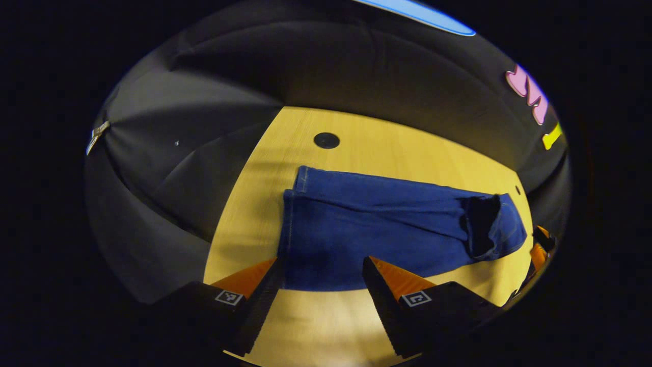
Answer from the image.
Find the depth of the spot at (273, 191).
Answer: Approx. 0.249 m
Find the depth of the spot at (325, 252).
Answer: Approx. 0.206 m
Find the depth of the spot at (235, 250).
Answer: Approx. 0.193 m
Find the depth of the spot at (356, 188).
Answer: Approx. 0.263 m
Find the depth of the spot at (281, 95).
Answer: Approx. 0.304 m
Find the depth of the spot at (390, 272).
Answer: Approx. 0.109 m
